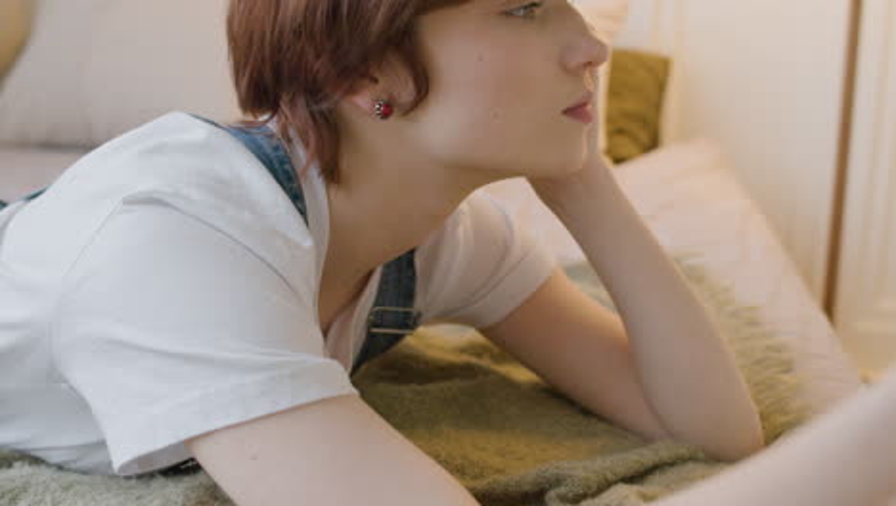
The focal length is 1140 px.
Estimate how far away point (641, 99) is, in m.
2.092
